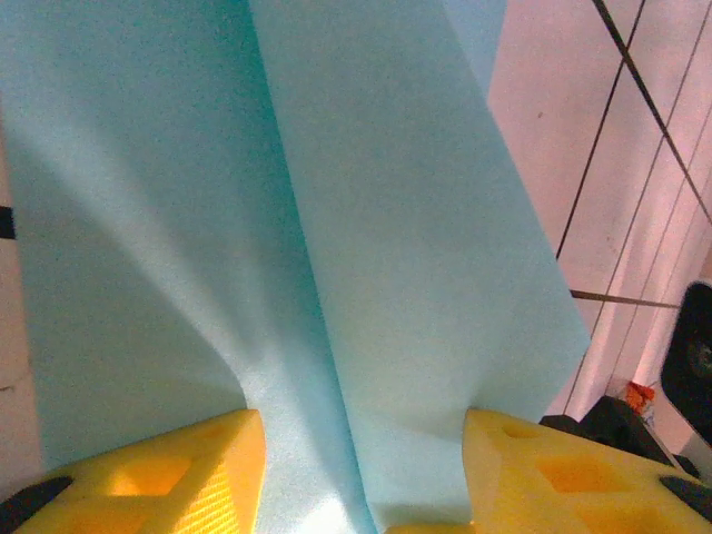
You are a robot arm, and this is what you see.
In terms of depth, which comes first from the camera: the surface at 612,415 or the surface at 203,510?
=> Going with the surface at 203,510.
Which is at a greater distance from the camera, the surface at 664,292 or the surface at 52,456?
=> The surface at 664,292 is more distant.
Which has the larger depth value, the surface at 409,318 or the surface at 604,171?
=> The surface at 604,171 is farther.
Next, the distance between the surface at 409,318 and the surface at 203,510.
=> Estimated: 2.0 inches.
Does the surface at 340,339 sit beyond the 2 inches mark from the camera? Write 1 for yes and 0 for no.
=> 1
